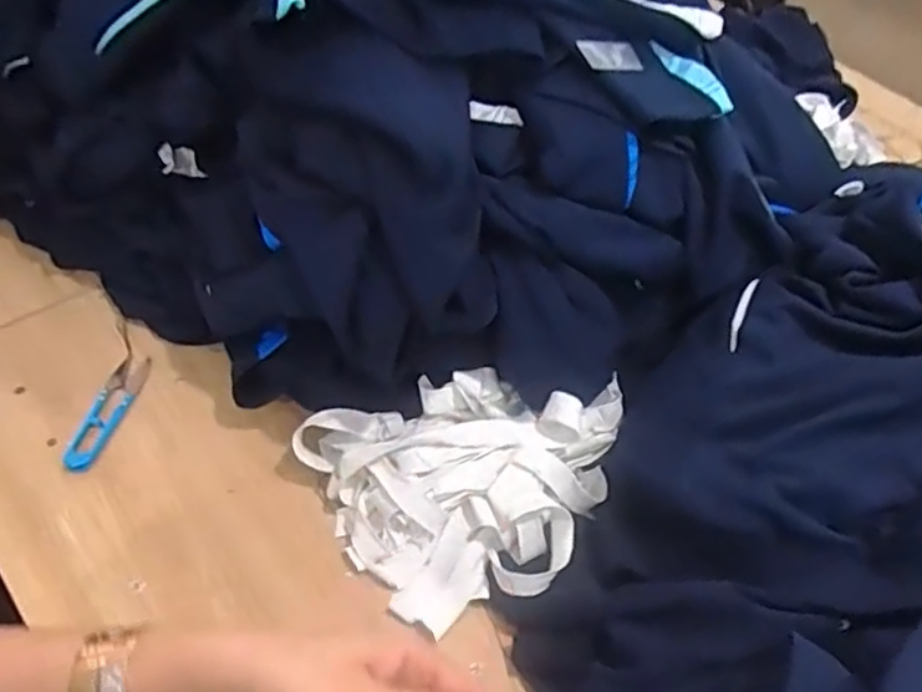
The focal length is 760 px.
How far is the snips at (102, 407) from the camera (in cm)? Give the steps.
Edges: (142, 357), (67, 471)
Physical size ~ 11.3 cm
Size in the image = sqrt((142 - 67)**2 + (471 - 357)**2) = 136 px
Depth = focal length * physical size / size in the image = 760 * 11.3 / 136 = 63.1 cm
